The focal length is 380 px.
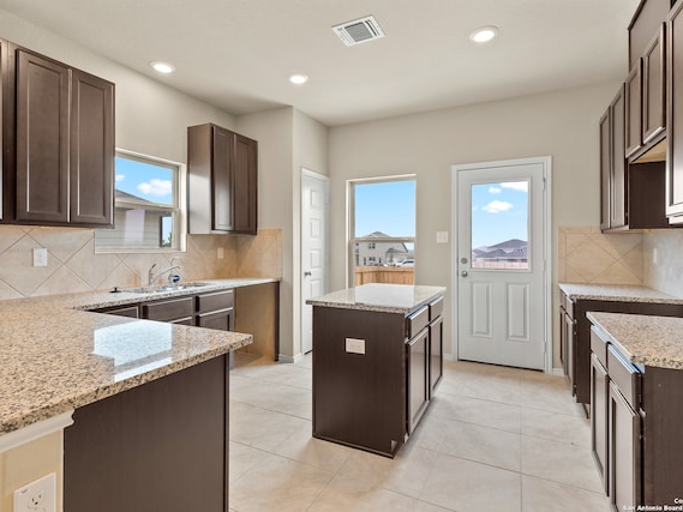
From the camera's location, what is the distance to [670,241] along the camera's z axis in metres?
2.78

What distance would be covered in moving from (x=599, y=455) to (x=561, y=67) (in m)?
2.98

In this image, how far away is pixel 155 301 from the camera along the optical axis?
2736 mm

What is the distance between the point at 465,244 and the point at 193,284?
9.12 ft

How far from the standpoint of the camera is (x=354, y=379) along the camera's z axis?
2313mm

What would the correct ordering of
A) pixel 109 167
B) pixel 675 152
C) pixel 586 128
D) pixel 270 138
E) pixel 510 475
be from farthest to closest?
pixel 270 138
pixel 586 128
pixel 109 167
pixel 510 475
pixel 675 152

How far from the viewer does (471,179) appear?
4022 millimetres

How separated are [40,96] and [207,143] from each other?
1492 millimetres

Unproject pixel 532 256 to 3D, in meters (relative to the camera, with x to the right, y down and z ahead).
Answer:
(1.91, 0.00, 3.79)

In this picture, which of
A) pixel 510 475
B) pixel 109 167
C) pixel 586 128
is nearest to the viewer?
pixel 510 475

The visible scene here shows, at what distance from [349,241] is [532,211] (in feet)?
6.78

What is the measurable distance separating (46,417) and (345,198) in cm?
412

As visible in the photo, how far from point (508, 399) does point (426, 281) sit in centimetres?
151

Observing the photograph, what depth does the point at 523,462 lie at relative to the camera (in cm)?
218

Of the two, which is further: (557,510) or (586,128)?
(586,128)

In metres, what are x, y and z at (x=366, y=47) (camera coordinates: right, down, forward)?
(0.19, -1.60, 2.90)

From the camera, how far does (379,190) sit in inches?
182

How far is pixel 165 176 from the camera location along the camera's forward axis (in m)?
3.68

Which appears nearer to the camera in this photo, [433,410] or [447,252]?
[433,410]

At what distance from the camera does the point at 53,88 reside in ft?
7.76

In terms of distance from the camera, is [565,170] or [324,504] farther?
[565,170]

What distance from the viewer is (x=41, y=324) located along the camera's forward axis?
1.60 meters

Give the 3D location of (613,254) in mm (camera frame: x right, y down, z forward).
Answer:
(2484, -11, 3455)
